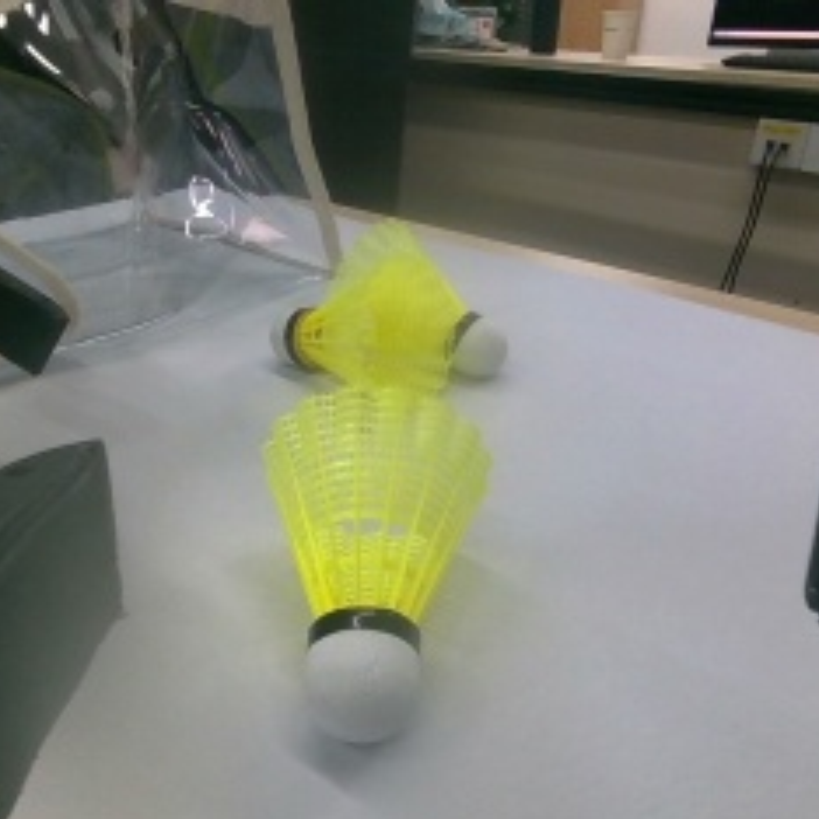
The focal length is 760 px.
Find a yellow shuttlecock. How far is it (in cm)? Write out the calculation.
Position in the image: (376, 460)
Opposite edges: (364, 389), (419, 688)
Size in pixels = √((419 − 364)² + (688 − 389)²) = 304 px
Real size ≈ 7.7 cm
Distance from the camera = focal length × real size ÷ size in pixels = 760 × 7.7 ÷ 304 = 19.2 cm
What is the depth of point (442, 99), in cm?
188.6
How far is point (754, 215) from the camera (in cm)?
150.6
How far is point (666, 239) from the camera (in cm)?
163.4
